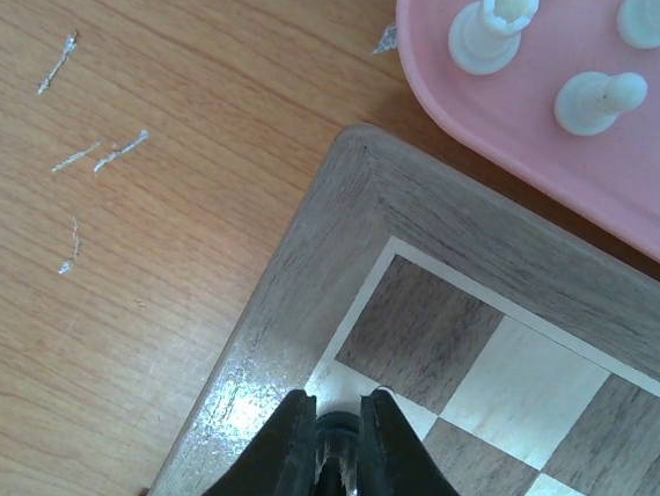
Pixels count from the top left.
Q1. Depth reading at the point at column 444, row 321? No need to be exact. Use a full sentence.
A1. The camera sees the point at column 444, row 321 at a depth of 108 mm.

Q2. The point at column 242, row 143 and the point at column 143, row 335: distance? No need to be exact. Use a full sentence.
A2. In the real scene, the point at column 242, row 143 and the point at column 143, row 335 are separated by 68 mm, point to point.

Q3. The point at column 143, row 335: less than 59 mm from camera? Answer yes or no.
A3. no

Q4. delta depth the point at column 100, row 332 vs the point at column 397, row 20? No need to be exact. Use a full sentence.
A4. The difference in camera distance, the point at column 100, row 332 minus the point at column 397, row 20, is 35 mm.

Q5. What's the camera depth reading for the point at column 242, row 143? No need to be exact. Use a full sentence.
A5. The point at column 242, row 143 is at a depth of 131 mm.

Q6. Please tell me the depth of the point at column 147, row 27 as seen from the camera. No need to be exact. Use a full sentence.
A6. The camera is separated from the point at column 147, row 27 by 128 mm.

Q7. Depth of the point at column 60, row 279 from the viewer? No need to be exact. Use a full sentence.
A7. As far as I can tell, the point at column 60, row 279 is 142 mm from the camera.

